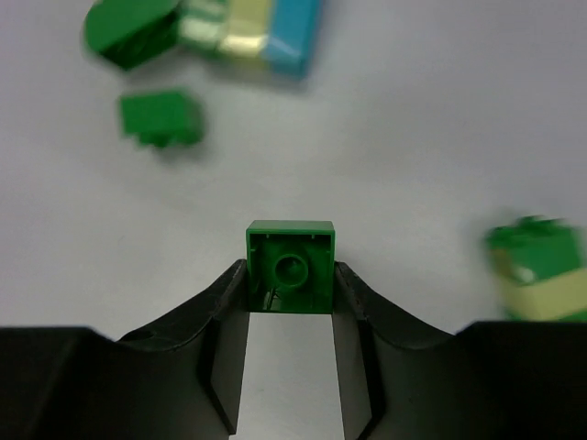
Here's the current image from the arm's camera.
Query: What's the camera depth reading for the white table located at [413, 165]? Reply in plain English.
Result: Somewhere near 18.4 cm.
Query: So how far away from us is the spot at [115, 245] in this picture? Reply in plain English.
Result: 19.5 cm from the camera.
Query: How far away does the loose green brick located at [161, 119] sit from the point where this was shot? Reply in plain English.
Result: Approximately 15.7 cm.
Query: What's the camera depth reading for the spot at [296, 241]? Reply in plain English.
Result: About 13.0 cm.
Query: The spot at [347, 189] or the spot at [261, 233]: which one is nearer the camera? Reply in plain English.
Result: It looks like the spot at [261, 233] is nearer.
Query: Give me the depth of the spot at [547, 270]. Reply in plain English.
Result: About 16.1 cm.
